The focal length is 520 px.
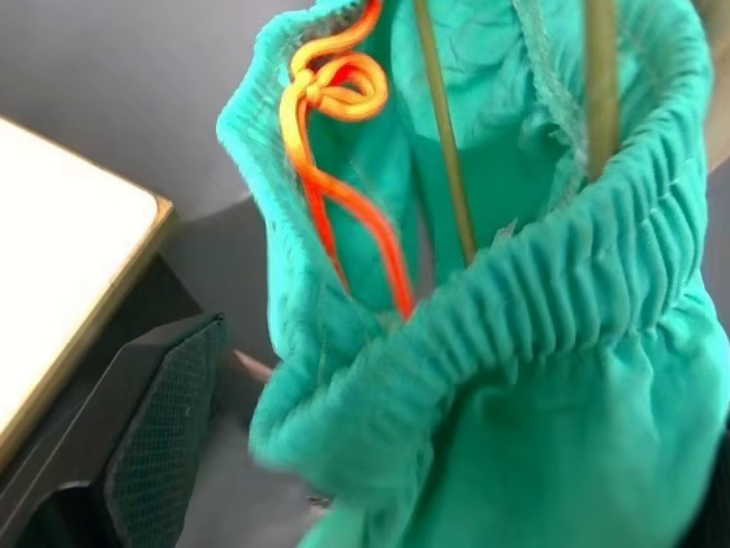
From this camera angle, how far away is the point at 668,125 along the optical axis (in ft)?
0.232

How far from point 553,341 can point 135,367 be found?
2.32 inches

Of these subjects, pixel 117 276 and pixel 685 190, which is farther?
pixel 117 276

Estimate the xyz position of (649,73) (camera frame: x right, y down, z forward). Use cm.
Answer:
(4.3, -3.0, 7.9)

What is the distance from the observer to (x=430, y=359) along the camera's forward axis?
6.9 cm

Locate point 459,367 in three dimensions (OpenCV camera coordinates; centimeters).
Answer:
(1.3, 1.3, 7.0)

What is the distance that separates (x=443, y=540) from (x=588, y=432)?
0.025m

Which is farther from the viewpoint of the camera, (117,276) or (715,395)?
(117,276)

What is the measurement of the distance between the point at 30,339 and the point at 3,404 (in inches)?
1.51

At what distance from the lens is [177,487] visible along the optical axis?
2.98 inches

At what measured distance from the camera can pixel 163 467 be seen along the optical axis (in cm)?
7.1

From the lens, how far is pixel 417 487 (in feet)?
0.243

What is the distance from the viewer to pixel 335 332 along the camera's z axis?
0.276ft

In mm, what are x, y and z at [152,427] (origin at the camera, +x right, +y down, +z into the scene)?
(-29, 21, 69)

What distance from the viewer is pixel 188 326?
8.7 centimetres

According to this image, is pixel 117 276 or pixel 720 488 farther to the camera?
pixel 117 276

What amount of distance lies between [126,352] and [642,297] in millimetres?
74

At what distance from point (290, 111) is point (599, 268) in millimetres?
69

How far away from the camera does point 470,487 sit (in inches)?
2.83

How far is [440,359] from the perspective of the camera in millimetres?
69

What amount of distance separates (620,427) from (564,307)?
0.054 ft
